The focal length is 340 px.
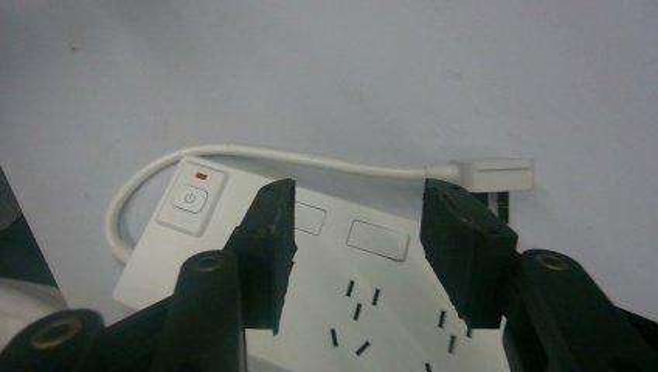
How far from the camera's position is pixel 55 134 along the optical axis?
23.8 cm

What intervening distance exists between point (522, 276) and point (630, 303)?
16.2 cm

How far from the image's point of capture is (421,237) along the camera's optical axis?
115 millimetres

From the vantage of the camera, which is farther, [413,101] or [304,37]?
[304,37]

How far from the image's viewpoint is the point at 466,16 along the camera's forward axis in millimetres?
246

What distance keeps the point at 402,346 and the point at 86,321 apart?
0.13 meters

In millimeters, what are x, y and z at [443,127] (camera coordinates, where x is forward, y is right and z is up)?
(215, 73, 37)

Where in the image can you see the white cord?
(235, 151)

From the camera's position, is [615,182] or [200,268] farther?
[615,182]

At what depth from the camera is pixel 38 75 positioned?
0.26 m

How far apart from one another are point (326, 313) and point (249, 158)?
111mm

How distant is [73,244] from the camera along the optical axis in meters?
0.21

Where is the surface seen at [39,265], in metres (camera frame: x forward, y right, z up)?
(0.206, -0.178, -0.050)

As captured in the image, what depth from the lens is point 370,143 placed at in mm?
216

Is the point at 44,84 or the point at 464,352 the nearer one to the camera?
the point at 464,352

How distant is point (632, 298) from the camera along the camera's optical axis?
0.17 m

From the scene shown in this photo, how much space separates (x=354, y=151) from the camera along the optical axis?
215 millimetres

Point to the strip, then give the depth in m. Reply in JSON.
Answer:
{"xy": [373, 303], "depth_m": 0.159}

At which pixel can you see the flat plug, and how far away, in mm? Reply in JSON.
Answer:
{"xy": [497, 175], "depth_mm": 167}

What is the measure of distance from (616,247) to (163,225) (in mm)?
246
